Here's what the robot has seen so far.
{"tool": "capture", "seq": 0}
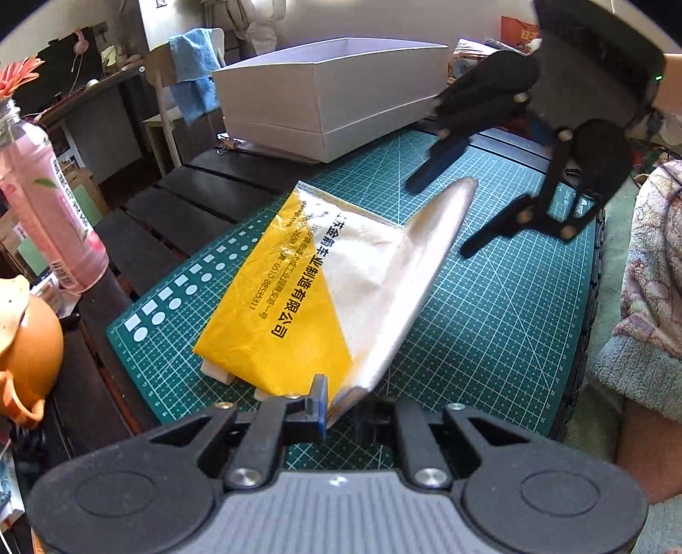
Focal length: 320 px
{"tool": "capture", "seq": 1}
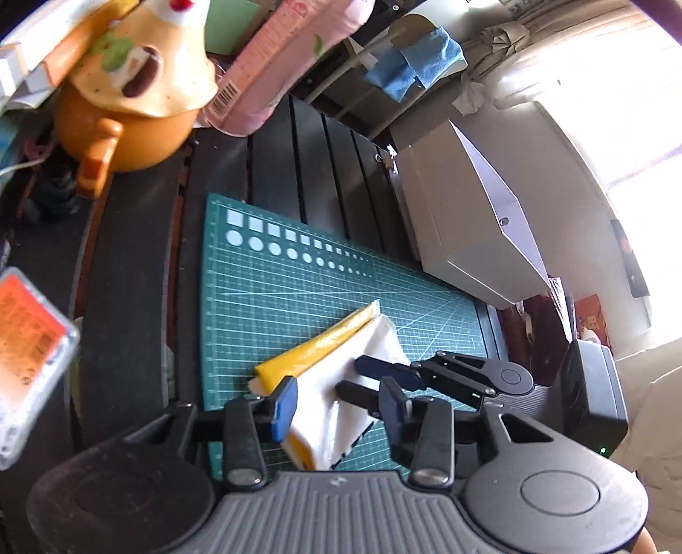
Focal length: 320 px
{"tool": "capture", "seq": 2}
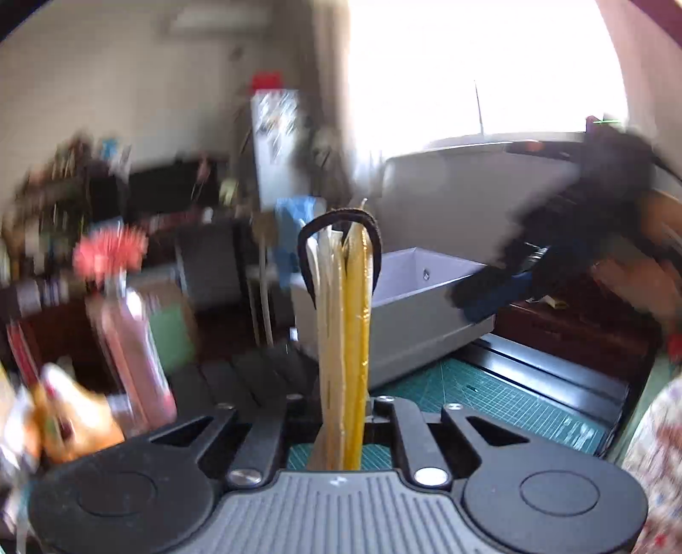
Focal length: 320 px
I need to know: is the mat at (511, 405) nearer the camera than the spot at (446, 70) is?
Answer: Yep.
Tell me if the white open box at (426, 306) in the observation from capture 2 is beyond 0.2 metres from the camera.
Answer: Yep.
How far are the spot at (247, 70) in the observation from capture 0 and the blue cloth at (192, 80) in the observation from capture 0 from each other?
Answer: About 0.813 metres apart.
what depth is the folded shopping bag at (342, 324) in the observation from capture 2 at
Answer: The camera is 0.092 metres from the folded shopping bag at (342, 324) in the observation from capture 2.
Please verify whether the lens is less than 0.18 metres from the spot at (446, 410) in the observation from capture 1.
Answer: Yep.
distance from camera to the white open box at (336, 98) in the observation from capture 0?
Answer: I'd estimate 0.272 metres.
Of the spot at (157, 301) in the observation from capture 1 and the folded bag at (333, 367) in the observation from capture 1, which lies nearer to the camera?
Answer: The spot at (157, 301) in the observation from capture 1 is in front.
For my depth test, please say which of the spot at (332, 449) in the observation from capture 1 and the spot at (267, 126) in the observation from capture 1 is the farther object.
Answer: The spot at (267, 126) in the observation from capture 1 is more distant.
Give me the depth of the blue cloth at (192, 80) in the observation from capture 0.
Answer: It's 0.783 metres away.
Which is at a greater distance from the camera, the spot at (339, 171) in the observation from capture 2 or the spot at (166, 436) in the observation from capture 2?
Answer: The spot at (339, 171) in the observation from capture 2 is further away.
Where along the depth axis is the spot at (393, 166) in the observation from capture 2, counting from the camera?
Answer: About 1.433 metres.
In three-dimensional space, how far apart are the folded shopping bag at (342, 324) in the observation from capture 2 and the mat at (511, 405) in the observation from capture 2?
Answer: Just about 0.352 metres.
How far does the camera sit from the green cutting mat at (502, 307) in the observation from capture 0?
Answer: Maybe 0.196 metres.
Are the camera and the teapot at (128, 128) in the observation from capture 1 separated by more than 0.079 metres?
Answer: Yep.
